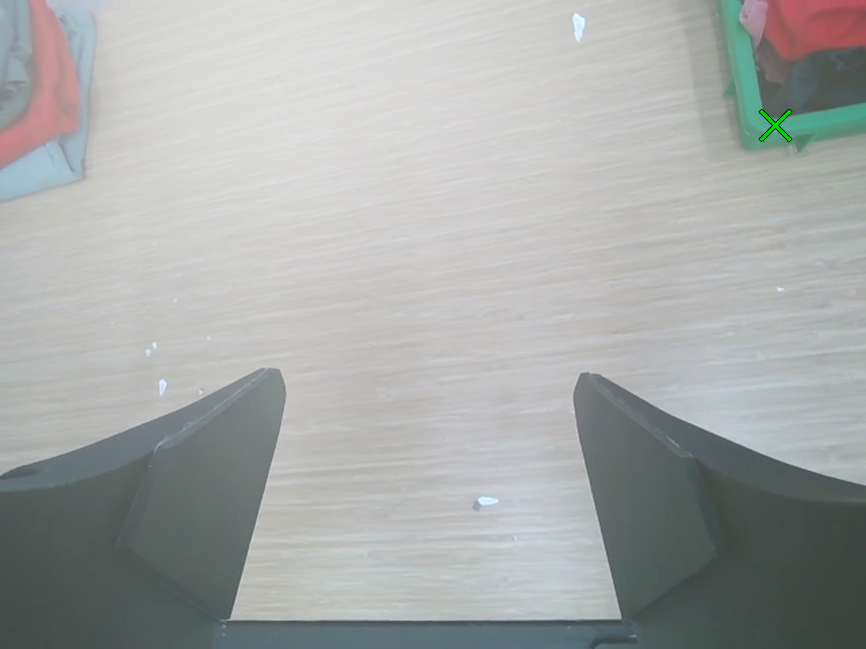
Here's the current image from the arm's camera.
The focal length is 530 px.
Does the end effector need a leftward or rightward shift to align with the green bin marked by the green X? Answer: Right.
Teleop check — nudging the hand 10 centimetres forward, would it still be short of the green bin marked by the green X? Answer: Yes.
